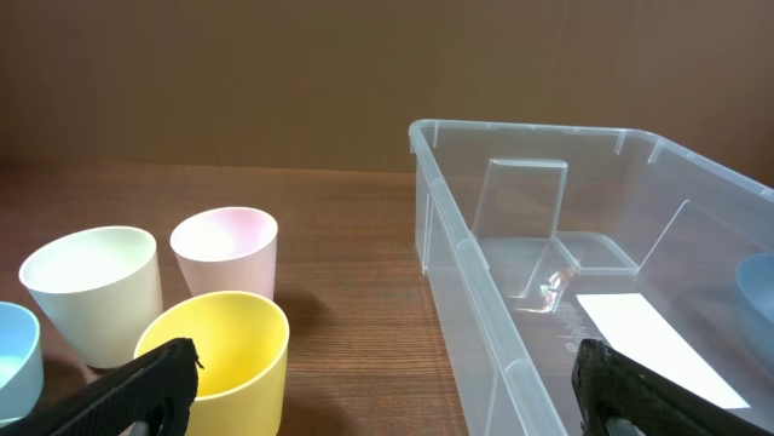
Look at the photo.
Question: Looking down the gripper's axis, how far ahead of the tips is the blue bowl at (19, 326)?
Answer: Along the tool axis, the blue bowl at (19, 326) sits beyond the tool tip by 13.5 centimetres.

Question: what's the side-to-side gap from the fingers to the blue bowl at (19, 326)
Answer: Laterally, the blue bowl at (19, 326) lies away from the gripper tips by 25.2 centimetres to the left.

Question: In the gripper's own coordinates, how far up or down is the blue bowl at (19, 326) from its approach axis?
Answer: The gripper's vertical error to the blue bowl at (19, 326), expressed in its own frame, is 11.1 centimetres down.

